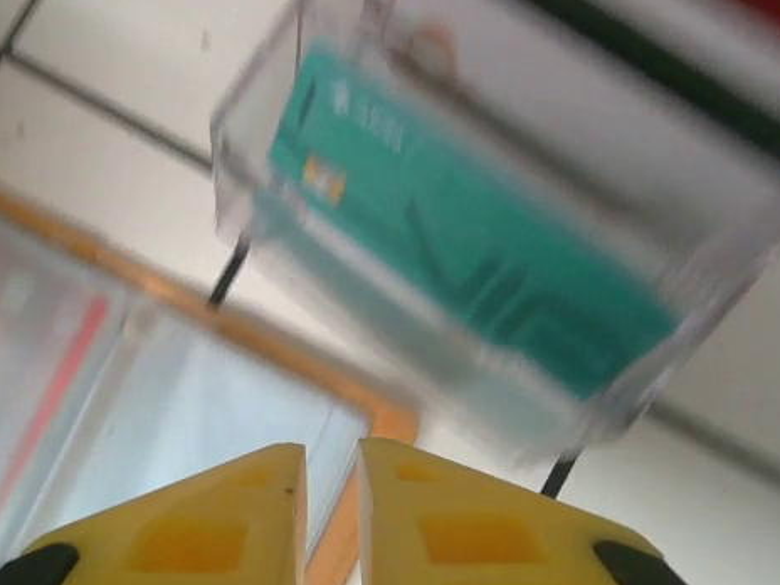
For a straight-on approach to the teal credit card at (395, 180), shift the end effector 0.014 metres to the right and 0.018 metres up.
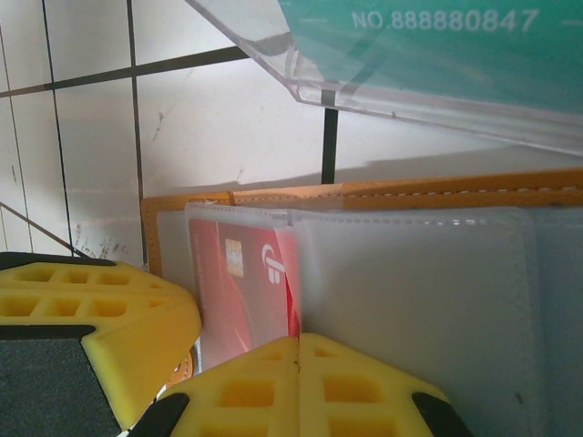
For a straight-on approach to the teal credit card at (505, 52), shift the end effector 0.027 metres to the right and 0.071 metres up.
